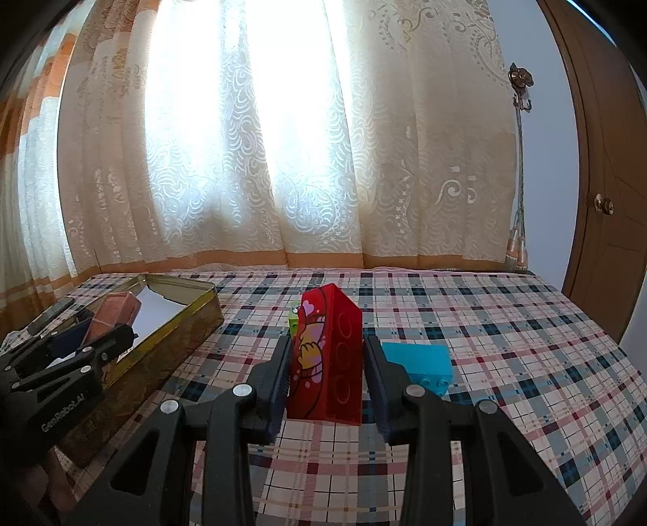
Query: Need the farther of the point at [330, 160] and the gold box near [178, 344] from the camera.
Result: the point at [330, 160]
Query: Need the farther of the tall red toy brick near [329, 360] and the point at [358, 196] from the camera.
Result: the point at [358, 196]
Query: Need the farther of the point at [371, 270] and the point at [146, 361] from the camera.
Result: the point at [371, 270]
